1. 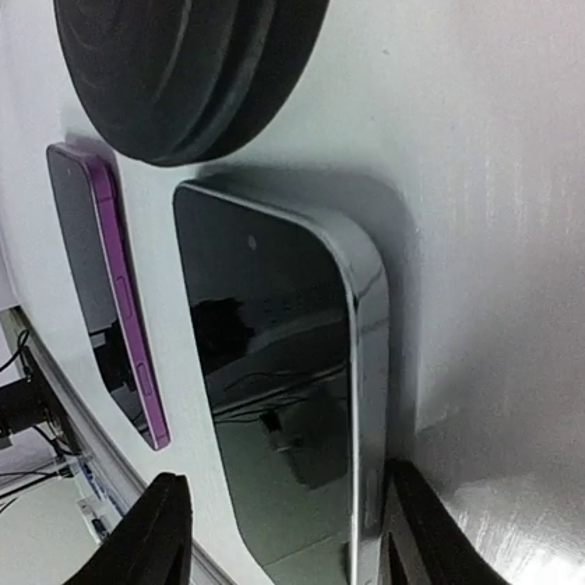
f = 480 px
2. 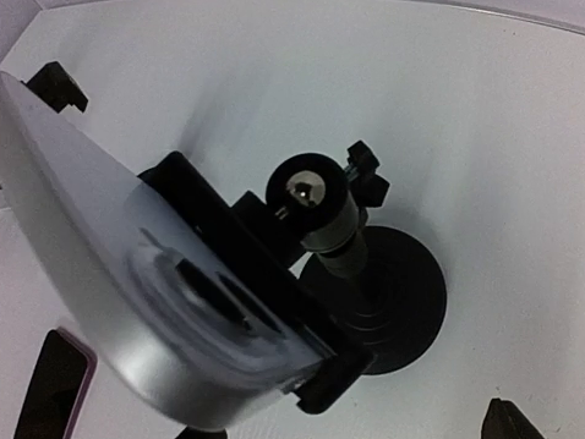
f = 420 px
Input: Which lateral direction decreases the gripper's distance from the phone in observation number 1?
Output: Left
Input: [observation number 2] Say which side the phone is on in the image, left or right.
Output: Left
